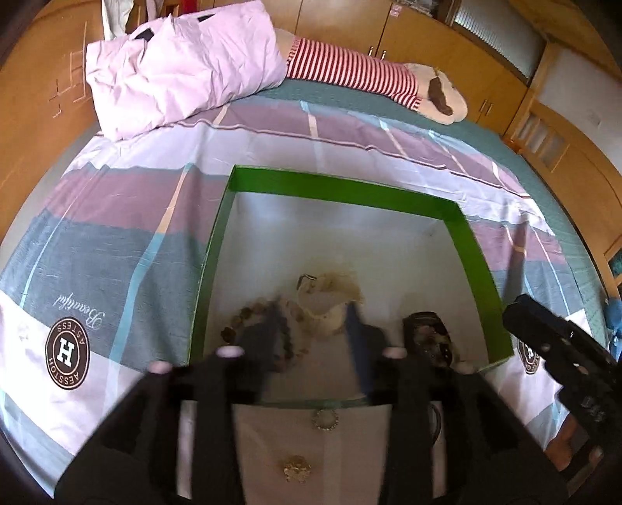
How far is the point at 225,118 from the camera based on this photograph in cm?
42.9

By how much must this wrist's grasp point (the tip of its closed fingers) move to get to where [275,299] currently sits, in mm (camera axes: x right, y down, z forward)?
(-34, 15, 93)

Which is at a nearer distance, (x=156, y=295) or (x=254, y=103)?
(x=156, y=295)

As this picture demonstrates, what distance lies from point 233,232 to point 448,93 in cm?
99.6

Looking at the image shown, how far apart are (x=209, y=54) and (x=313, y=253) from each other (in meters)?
0.508

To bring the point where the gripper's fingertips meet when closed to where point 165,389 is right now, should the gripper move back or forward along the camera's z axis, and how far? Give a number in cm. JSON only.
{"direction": "back", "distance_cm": 7.3}

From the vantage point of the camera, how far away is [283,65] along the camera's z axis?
0.540 meters

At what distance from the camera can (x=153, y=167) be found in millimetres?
304

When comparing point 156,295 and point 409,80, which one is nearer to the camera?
point 156,295

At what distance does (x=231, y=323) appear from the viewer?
199mm

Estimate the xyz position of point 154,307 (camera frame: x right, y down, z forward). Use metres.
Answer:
(-0.151, 0.058, 0.190)

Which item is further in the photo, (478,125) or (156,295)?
(478,125)

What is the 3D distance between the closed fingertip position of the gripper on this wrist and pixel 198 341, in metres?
0.079

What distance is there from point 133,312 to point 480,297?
14.25 inches

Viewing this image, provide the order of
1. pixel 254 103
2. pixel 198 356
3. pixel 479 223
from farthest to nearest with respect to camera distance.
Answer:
1. pixel 254 103
2. pixel 479 223
3. pixel 198 356

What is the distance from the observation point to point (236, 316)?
8.05 inches

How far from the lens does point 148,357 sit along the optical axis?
0.525 ft

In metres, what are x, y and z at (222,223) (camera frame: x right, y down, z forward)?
(-0.076, -0.020, 0.196)

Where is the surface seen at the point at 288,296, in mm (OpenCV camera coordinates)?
(-22, 48, 228)

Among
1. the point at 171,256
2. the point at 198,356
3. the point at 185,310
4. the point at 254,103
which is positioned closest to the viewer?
the point at 198,356

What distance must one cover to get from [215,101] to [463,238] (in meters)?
0.545

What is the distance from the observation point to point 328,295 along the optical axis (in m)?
0.219

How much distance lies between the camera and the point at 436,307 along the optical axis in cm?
25.0

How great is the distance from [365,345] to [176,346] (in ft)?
0.577

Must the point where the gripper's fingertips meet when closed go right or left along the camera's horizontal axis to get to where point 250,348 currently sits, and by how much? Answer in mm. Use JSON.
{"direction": "left", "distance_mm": 23}

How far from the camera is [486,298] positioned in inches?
8.00

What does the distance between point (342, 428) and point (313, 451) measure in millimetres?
34
